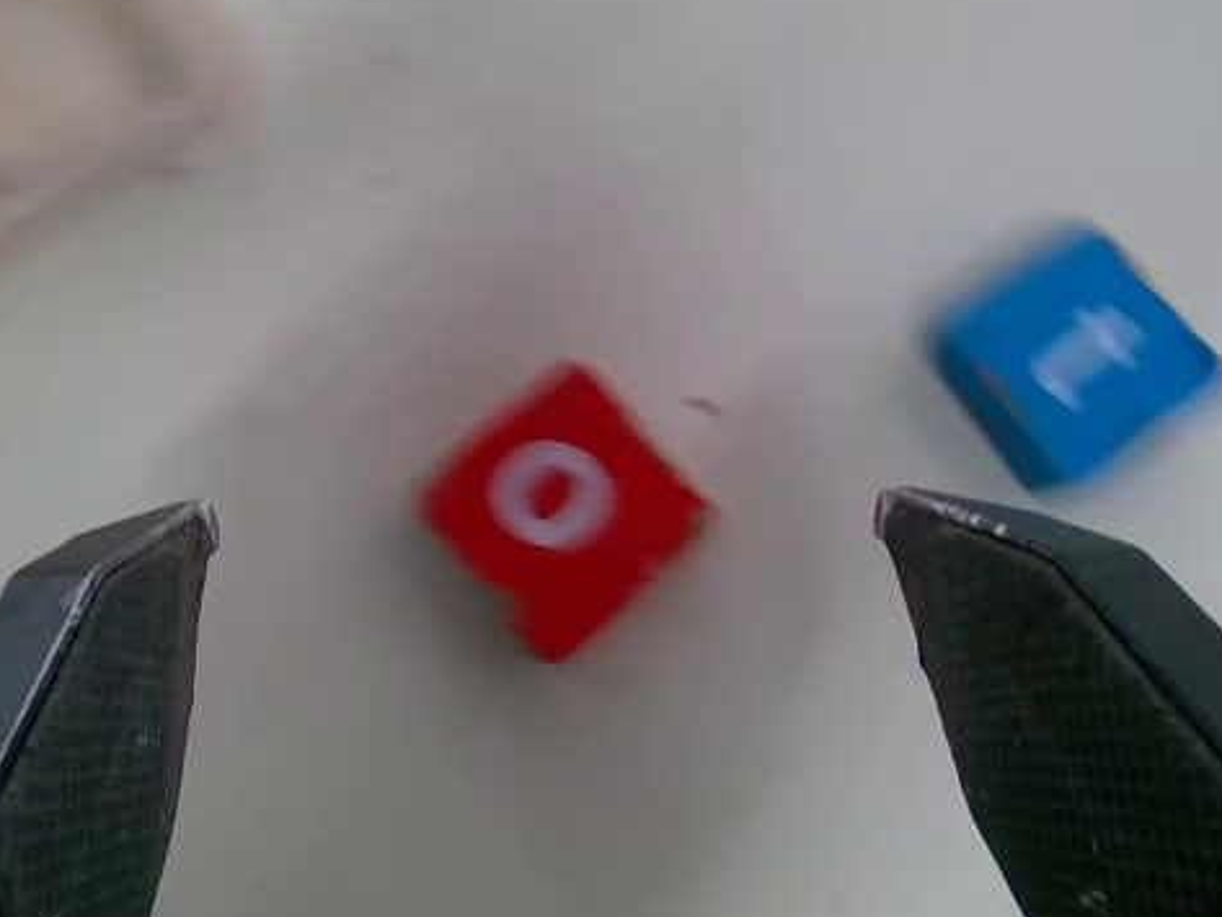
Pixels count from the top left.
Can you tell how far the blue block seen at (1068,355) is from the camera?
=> 14.8 cm
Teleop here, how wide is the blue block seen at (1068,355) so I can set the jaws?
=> 3.1 cm
